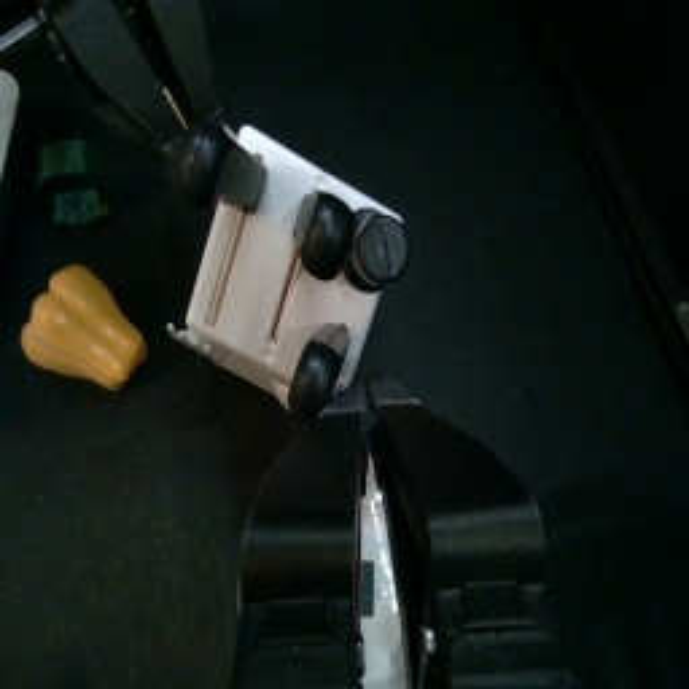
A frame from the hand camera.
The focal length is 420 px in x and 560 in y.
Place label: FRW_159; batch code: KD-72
Need to know the nearer one: the yellow toy pepper at (82, 324) or the point at (265, 265).
the point at (265, 265)
From this vantage point, how far off is pixel (25, 329) (cm)?
around 24.6cm
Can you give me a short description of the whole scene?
A white, slotted object with rounded black knobs sits on a dark surface, with black gripper fingers reaching in from the bottom and another dark gripper-like part at the upper left. A yellow pepper lies to the left, with a dark green item above it. Part of a pale object shows at the left edge.
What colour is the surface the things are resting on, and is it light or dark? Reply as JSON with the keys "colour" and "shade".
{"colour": "black", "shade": "dark"}
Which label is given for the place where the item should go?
The place label is FRW_159.
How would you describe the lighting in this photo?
Dim, with deep shadows
